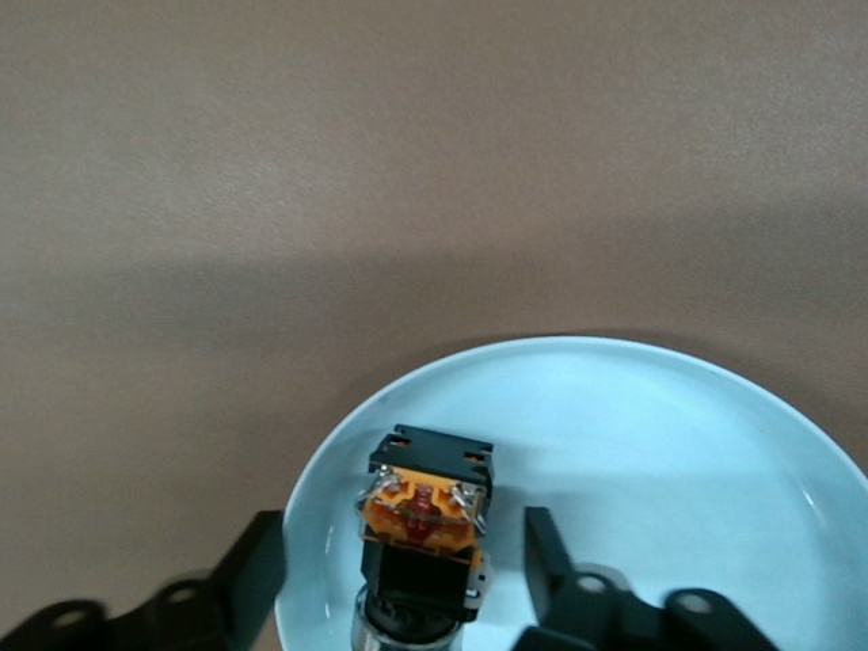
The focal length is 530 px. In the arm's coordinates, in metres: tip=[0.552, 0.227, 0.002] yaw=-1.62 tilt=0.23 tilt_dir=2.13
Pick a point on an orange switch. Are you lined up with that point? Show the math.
Orange switch: pixel (423, 528)
Spot straight below the gripper: (405, 530)
Offset right in the image ≈ 0.010 m
Offset up in the image ≈ 0.014 m
Image right, in the arm's axes = (cos(yaw), sin(yaw)) = (cos(-1.62), sin(-1.62)) = (-0.049, -0.999)
Image up, in the arm's axes = (-sin(yaw), cos(yaw)) = (0.999, -0.049)
Move = offset right × image right + offset up × image up = 0.010 × (-0.049, -0.999) + 0.014 × (0.999, -0.049) = (0.013, -0.011) m
Goal = tip + move = (0.552, 0.227) + (0.013, -0.011) = (0.565, 0.216) m
Length of the move = √(0.013² + (-0.011)²) = 0.017 m
Lined up (within 0.02 m)? 0.017 < 0.02, so yes
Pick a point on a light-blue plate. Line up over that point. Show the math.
Light-blue plate: pixel (677, 448)
Spot straight below the gripper: (405, 530)
Offset right in the image ≈ 0.080 m
Offset up in the image ≈ 0.028 m
Image right, in the arm's axes = (cos(yaw), sin(yaw)) = (cos(-1.62), sin(-1.62)) = (-0.049, -0.999)
Image up, in the arm's axes = (-sin(yaw), cos(yaw)) = (0.999, -0.049)
Move = offset right × image right + offset up × image up = 0.080 × (-0.049, -0.999) + 0.028 × (0.999, -0.049) = (0.024, -0.081) m
Goal = tip + move = (0.552, 0.227) + (0.024, -0.081) = (0.576, 0.146) m
Length of the move = √(0.024² + (-0.081)²) = 0.084 m
Lined up already (within 0.02 m)? 0.084 ≥ 0.02, so no
